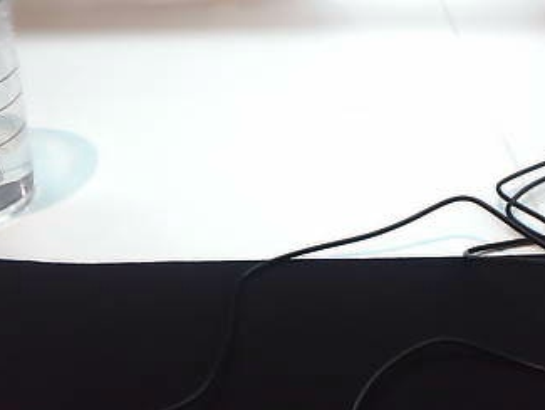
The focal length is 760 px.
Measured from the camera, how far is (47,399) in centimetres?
29.9

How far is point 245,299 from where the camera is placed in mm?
340

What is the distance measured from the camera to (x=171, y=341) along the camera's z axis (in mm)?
321

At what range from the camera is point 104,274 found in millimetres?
359

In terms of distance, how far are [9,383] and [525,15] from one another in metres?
0.515

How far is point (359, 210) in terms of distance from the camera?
15.89 inches

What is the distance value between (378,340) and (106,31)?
0.426 meters

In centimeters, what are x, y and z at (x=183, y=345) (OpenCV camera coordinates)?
(-3.6, 5.7, 31.9)

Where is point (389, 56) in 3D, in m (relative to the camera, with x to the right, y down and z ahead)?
(0.090, -0.114, 0.575)

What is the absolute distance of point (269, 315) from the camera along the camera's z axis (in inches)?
13.01

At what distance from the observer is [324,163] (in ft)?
1.462

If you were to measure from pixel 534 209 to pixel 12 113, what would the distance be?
0.273 meters

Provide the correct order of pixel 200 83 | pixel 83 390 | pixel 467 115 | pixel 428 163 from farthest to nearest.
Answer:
pixel 200 83
pixel 467 115
pixel 428 163
pixel 83 390

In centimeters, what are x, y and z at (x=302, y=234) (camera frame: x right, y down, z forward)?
(1.5, 1.5, 38.9)

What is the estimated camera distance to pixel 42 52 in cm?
60.8

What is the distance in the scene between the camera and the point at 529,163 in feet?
1.428

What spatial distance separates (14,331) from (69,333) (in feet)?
0.076

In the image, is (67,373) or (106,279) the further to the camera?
(106,279)

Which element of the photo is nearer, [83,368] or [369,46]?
[83,368]

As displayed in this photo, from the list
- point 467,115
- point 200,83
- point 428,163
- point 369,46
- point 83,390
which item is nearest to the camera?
point 83,390

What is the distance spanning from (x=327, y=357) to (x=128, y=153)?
0.697 ft

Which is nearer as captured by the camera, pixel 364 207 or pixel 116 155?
pixel 364 207

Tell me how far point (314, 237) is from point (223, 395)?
113 millimetres
